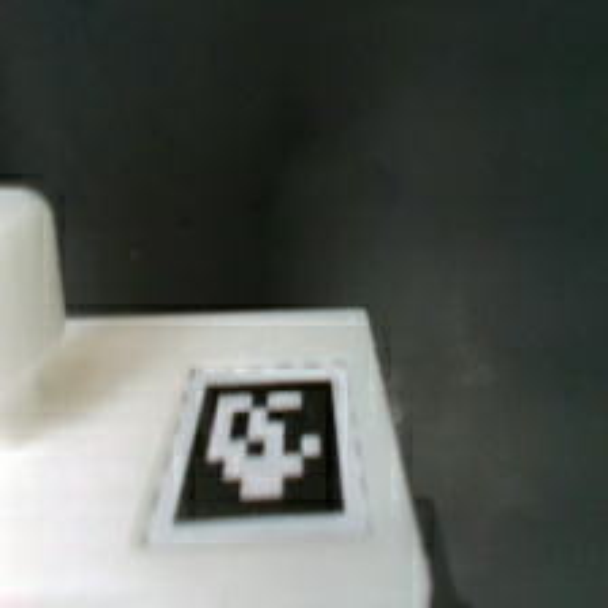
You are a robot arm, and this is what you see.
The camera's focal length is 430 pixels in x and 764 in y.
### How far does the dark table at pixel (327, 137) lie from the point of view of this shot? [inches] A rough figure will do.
5 inches.

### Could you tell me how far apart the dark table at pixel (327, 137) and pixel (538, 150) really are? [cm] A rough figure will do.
6 centimeters.

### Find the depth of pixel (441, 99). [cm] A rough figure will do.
12 centimeters.

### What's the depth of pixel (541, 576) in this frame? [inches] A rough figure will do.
6 inches.

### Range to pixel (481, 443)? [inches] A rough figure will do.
6 inches.

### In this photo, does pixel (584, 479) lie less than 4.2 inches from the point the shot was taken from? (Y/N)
N.

